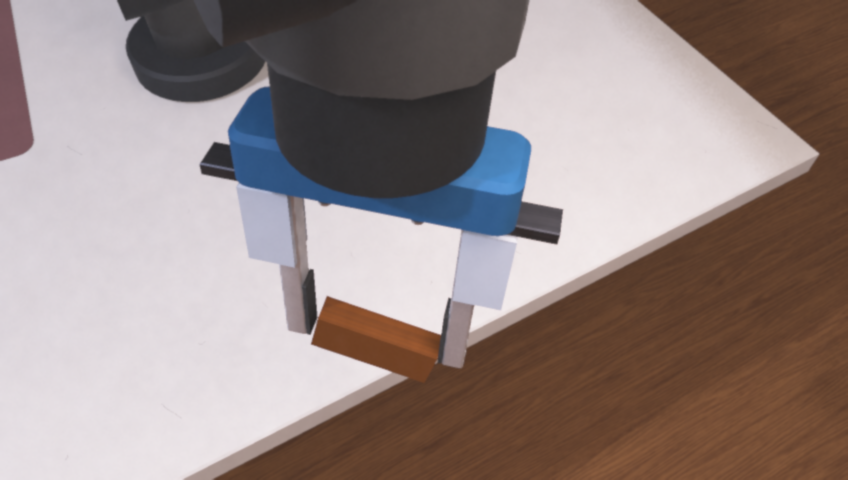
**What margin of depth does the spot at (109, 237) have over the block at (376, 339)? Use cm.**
31.6 centimeters

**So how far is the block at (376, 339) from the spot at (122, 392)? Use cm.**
32.1 centimeters

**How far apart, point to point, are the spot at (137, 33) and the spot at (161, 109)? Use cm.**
8.9 centimeters

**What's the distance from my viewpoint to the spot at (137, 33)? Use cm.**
74.5 centimeters

